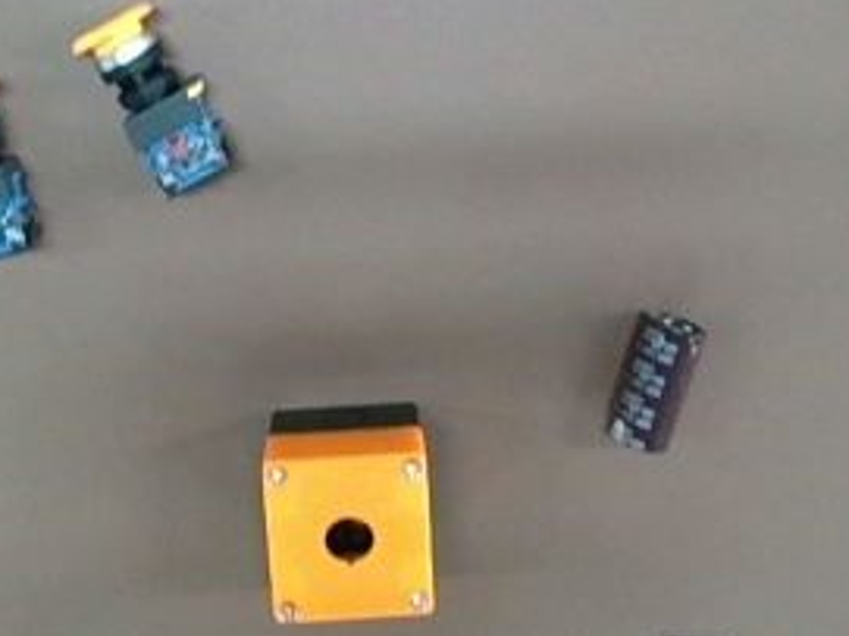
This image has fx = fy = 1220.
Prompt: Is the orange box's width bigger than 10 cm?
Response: no

